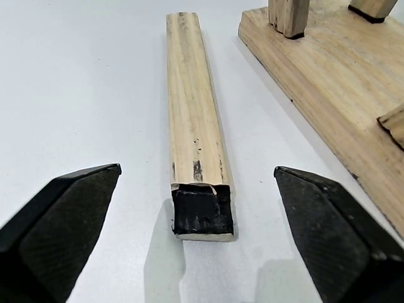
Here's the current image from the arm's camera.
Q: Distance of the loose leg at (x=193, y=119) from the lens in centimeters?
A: roughly 13.2 centimeters
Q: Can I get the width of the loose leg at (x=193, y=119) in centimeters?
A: roughly 3.5 centimeters
